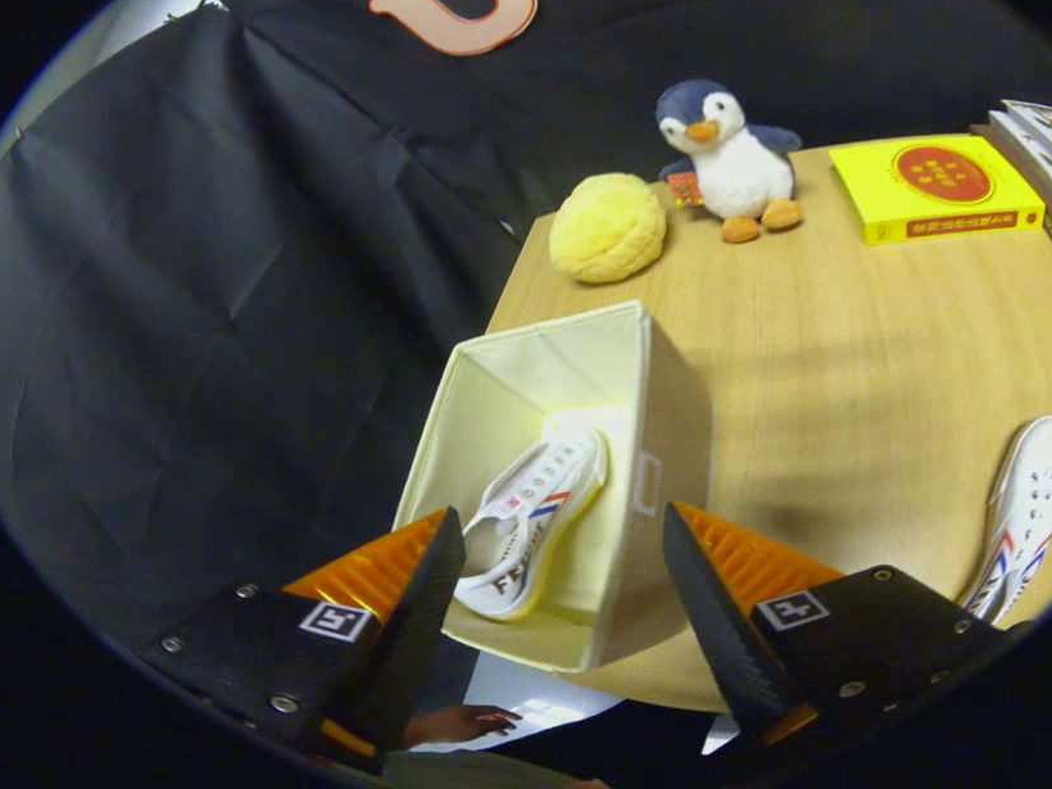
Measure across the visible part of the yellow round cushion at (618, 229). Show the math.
True size ~ 14.8 cm
Opposite edges: (549, 229), (667, 229)
Size in pixels = 667 - 549 = 118 px
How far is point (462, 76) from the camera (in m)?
0.679
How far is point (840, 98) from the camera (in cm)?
42.1
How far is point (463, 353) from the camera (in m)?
0.375
